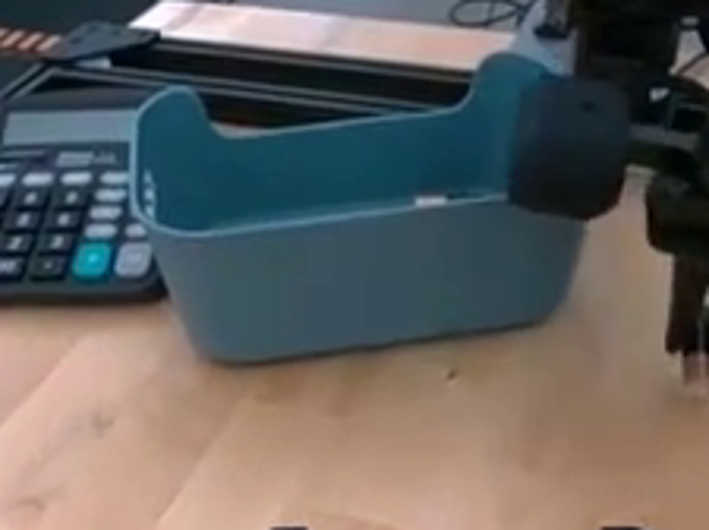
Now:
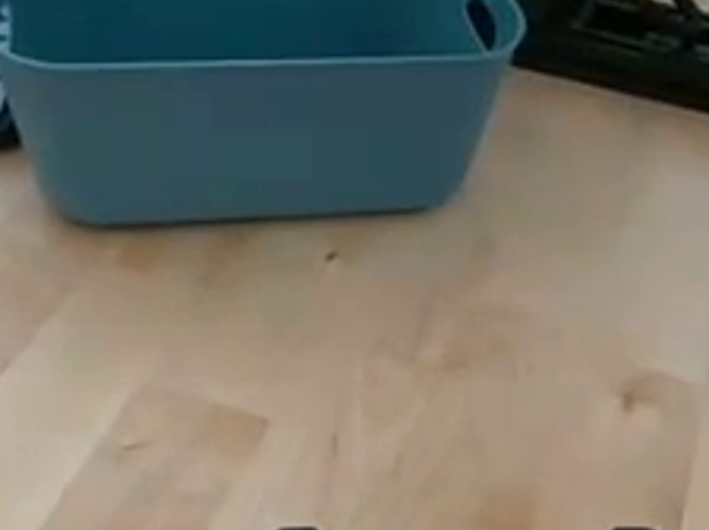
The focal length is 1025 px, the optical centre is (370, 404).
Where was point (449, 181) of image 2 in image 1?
[554, 294]
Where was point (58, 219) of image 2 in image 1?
[206, 361]
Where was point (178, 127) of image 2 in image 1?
[308, 275]
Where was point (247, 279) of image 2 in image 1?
[377, 402]
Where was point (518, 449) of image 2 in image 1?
out of view
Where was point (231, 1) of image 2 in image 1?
[342, 150]
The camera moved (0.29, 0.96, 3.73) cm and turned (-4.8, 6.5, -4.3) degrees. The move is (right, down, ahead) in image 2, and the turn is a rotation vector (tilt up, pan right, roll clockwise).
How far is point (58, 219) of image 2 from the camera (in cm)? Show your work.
Same point in image 1: (206, 361)
Lens distortion: small
Corrected for the turn = (206, 361) rotated by (4.8, -6.5, 4.3) degrees = (89, 255)
Shift in y = 255 - 219 = 36 px
Pixels from centre = 255 - 404 = -149 px
Depth = (focal length * move down - pixels from centre * move ahead) / shift = (1025 * 0.96 - (-149) * 3.73) / 36 = (984 - (-555.77)) / 36 = 1539.77 / 36 = 42.8 cm
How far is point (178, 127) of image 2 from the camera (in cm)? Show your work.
Same point in image 1: (308, 275)
Lens distortion: small
Corrected for the turn = (308, 275) rotated by (4.8, -6.5, 4.3) degrees = (202, 175)
Shift in y = 175 - 127 = 48 px
Pixels from centre = 175 - 404 = -229 px
Depth = (focal length * move down - pixels from centre * move ahead) / shift = (1025 * 0.96 - (-229) * 3.73) / 48 = (984 - (-854.17)) / 48 = 1838.17 / 48 = 38.3 cm
